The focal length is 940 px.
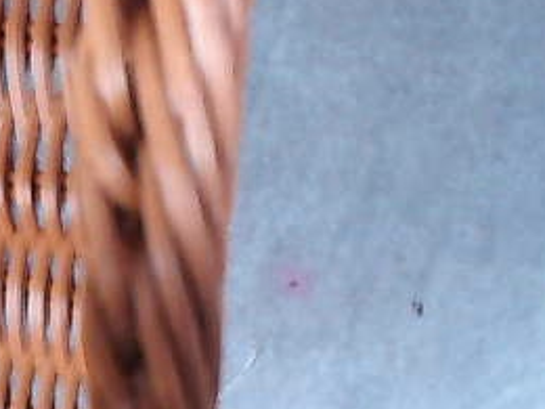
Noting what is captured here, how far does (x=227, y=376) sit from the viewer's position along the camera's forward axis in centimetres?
29.4

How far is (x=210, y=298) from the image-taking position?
92 millimetres

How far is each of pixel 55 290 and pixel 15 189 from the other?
2.1cm

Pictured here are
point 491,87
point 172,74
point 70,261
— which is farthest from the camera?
point 491,87

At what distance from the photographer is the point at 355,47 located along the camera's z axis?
285 millimetres

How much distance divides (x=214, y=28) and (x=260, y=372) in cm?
21.7

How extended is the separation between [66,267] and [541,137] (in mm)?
165

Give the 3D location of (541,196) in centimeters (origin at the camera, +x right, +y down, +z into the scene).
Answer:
(7.7, -0.2, 28.5)

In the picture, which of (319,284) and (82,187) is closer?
(82,187)

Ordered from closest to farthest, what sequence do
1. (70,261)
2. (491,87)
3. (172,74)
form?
(172,74) → (70,261) → (491,87)

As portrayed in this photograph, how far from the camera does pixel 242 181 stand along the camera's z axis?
29.0 cm

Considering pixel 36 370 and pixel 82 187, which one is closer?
pixel 82 187

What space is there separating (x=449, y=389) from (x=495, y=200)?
0.058 metres

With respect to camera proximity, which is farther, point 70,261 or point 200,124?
point 70,261

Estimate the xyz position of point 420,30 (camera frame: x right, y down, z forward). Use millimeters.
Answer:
(42, -50, 284)

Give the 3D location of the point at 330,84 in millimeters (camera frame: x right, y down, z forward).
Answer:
(17, -35, 286)

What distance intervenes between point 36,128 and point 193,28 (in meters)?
0.090

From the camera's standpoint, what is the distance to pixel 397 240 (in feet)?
0.946

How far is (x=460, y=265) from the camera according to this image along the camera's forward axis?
28.8cm

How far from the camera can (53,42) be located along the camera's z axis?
0.168 m

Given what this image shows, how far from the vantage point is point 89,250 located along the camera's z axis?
0.302 ft

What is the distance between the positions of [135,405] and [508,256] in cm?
21.1

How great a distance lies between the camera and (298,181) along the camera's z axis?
28.9cm
